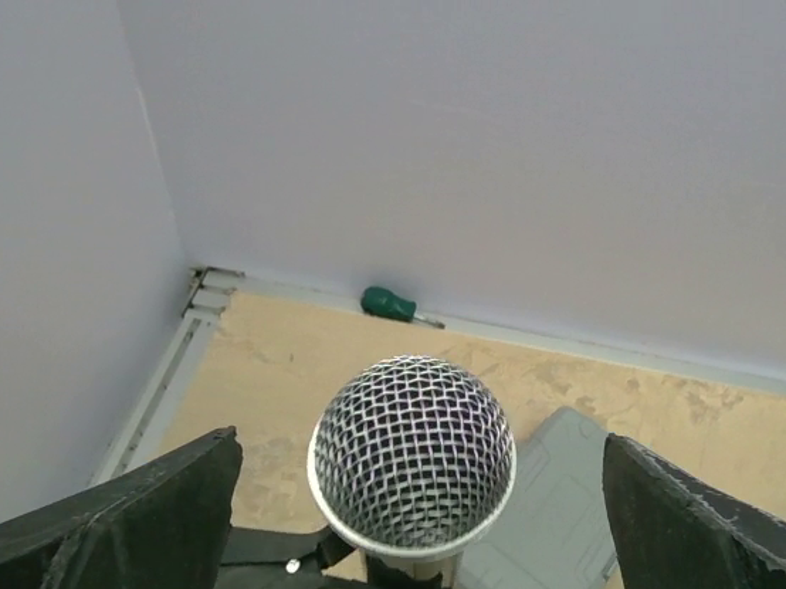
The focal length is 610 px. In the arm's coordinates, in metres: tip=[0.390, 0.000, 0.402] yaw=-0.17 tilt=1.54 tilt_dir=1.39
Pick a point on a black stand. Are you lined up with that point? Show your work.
Black stand: at (271, 588)
Spot straight below the gripper: (422, 446)
Gap right in the image ≈ -0.040 m
Gap up in the image ≈ -0.013 m
Image right, in the arm's axes = (cos(yaw), sin(yaw)) = (cos(-0.17), sin(-0.17)) = (0.986, -0.169)
Image up, in the arm's axes = (-sin(yaw), cos(yaw)) = (0.169, 0.986)
Move = gap right × image right + gap up × image up = -0.040 × (0.986, -0.169) + (-0.013) × (0.169, 0.986) = (-0.042, -0.006) m
Target = tip + move = (0.390, 0.000) + (-0.042, -0.006) = (0.348, -0.006) m
Length of the move = √((-0.042)² + (-0.006)²) = 0.042 m
Lined up (within 0.02 m)? 0.042 ≥ 0.02, so no
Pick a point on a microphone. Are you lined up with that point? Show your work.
Microphone: at (412, 452)
Spot straight below the gripper: (422, 446)
Gap right in the image ≈ -0.002 m
Gap up in the image ≈ -0.004 m
Image right, in the arm's axes = (cos(yaw), sin(yaw)) = (cos(-0.17), sin(-0.17)) = (0.986, -0.169)
Image up, in the arm's axes = (-sin(yaw), cos(yaw)) = (0.169, 0.986)
Move = gap right × image right + gap up × image up = -0.002 × (0.986, -0.169) + (-0.004) × (0.169, 0.986) = (-0.003, -0.004) m
Target = tip + move = (0.390, 0.000) + (-0.003, -0.004) = (0.387, -0.004) m
Length of the move = √((-0.003)² + (-0.004)²) = 0.005 m
Lined up (within 0.02 m)? 0.005 < 0.02, so yes
